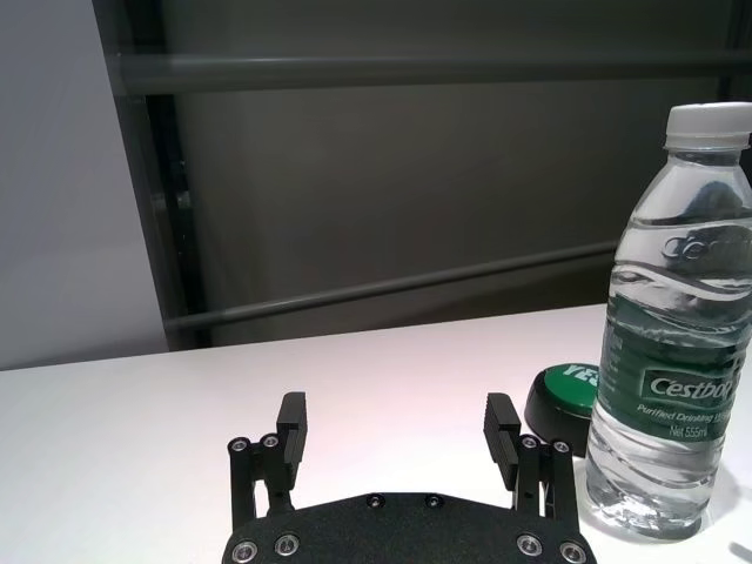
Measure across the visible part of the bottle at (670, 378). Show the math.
True span ≈ 21.2 cm
Opposite edges: (649, 535), (708, 105)
Apparent span = √((708 - 649)² + (535 - 105)²) = 434 px
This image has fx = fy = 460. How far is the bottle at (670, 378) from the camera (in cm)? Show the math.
Distance = focal length × true span / apparent span = 460 × 21.2 / 434 = 22.5 cm
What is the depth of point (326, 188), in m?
0.878
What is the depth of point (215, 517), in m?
0.264
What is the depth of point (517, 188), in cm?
100.7
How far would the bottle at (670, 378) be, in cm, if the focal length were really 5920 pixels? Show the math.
Distance = focal length × true span / apparent span = 5920 × 21.2 / 434 = 289.2 cm
